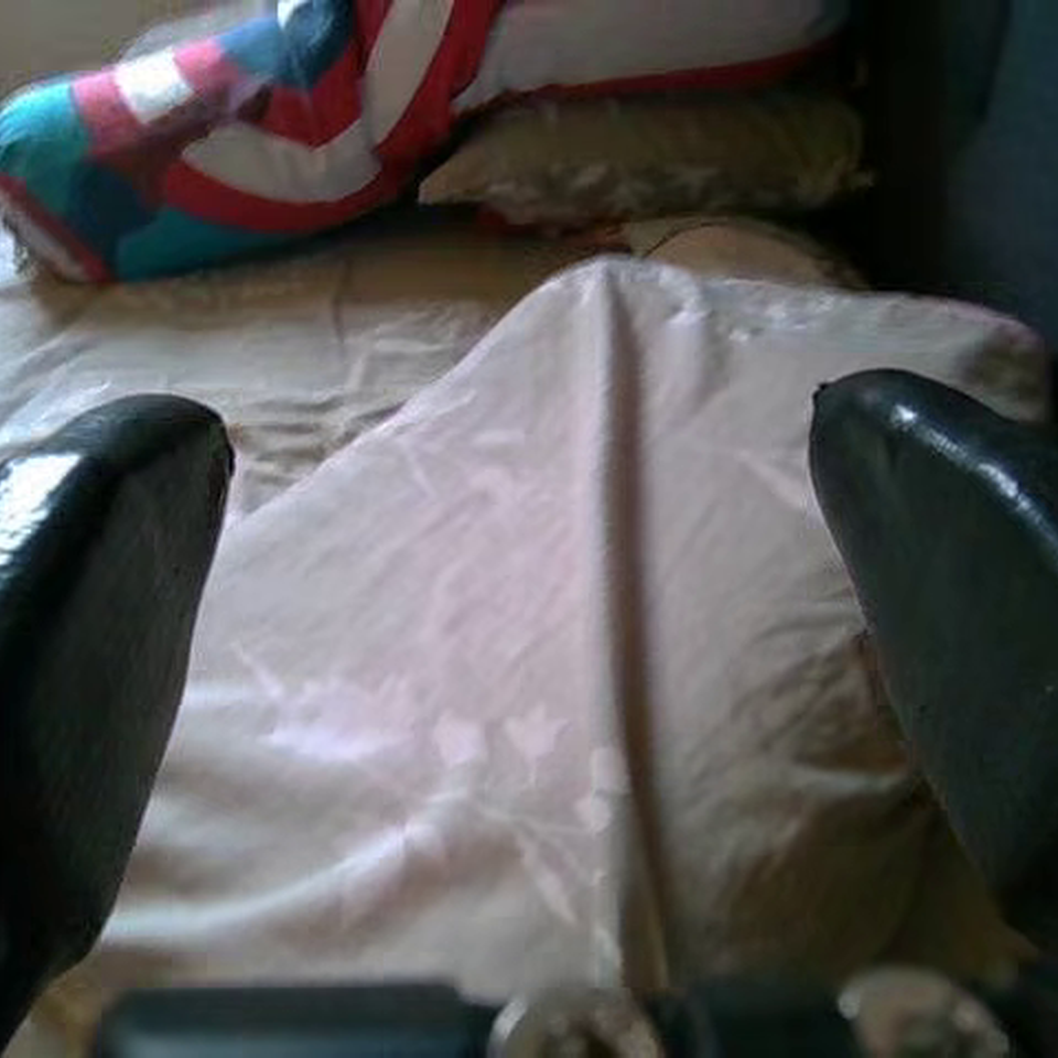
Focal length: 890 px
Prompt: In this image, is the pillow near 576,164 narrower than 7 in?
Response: Yep.

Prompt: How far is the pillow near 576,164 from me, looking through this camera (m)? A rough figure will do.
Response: Around 0.82 m.

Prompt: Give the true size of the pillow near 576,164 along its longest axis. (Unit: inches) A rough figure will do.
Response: around 16 in

